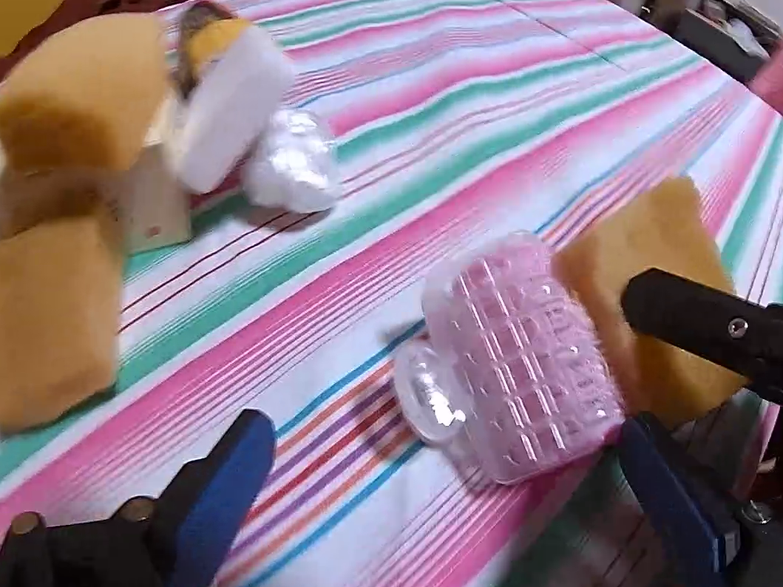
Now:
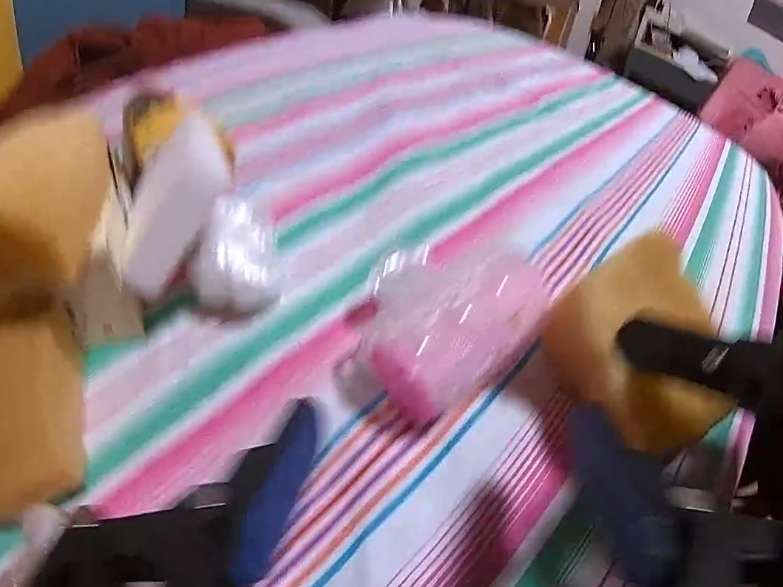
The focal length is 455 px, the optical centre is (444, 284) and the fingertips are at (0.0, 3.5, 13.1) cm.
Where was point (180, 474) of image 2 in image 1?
[215, 381]
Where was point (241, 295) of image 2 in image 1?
[299, 198]
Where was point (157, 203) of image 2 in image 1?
[221, 104]
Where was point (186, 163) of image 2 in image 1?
[247, 69]
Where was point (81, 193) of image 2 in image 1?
[141, 90]
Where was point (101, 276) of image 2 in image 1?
[151, 178]
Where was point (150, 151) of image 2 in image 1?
[206, 62]
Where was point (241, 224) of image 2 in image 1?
[300, 133]
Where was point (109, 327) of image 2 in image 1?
[154, 230]
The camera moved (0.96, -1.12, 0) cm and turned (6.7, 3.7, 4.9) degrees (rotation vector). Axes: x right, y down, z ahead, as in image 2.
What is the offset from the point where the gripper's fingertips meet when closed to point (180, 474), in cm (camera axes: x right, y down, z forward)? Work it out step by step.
In image 1: (215, 381)
Lens distortion: too large to triangulate
Depth ≈ 12.4 cm
Right of the camera ≈ -8.9 cm
Down from the camera ≈ 6.4 cm
Offset = (right, down, depth) - fingertips = (-8.9, 6.4, 12.4) - (0.0, 3.5, 13.1) = (-8.9, 2.9, -0.7) cm
Between the fingers? no
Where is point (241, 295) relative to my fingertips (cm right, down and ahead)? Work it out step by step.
In image 1: (299, 198)
Lens distortion: too large to triangulate
Depth ≈ 16.7 cm
Right of the camera ≈ -8.0 cm
Down from the camera ≈ 0.4 cm
Offset = (right, down, depth) - fingertips = (-8.0, 0.4, 16.7) - (0.0, 3.5, 13.1) = (-8.0, -3.1, 3.6) cm
Between the fingers? no
